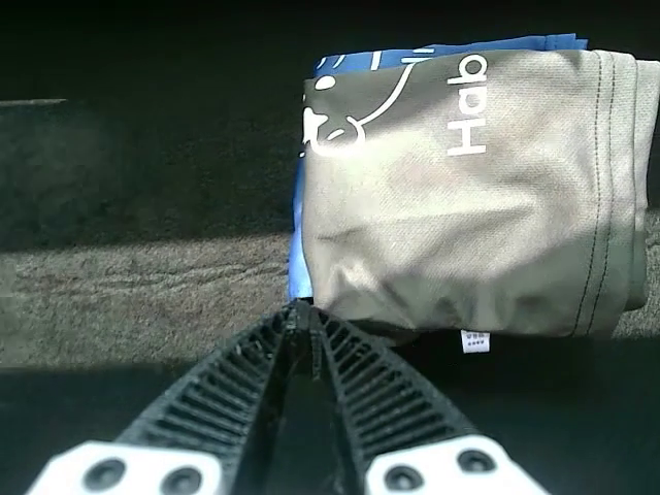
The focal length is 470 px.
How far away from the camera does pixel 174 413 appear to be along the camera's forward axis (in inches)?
3.53

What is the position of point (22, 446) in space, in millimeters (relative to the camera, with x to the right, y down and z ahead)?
(-181, 123, 280)

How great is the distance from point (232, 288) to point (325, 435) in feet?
0.358

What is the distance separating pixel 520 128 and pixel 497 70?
0.031 meters

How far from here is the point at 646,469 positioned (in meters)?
0.290

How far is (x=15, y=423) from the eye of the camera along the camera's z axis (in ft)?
0.926

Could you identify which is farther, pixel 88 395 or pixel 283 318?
pixel 88 395

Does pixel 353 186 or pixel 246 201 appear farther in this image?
pixel 246 201

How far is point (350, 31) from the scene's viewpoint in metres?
0.347

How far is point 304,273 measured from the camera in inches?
10.37

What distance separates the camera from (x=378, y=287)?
23.5 cm

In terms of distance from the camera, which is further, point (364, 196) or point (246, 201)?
point (246, 201)

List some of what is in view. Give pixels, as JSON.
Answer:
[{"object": "small white tag", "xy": [472, 339]}]

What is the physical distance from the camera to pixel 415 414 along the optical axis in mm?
92

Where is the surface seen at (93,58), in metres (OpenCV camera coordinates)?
(-0.164, -0.129, 0.334)

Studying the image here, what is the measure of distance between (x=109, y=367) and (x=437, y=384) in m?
0.206

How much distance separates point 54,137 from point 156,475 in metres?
0.312

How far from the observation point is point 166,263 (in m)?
0.305
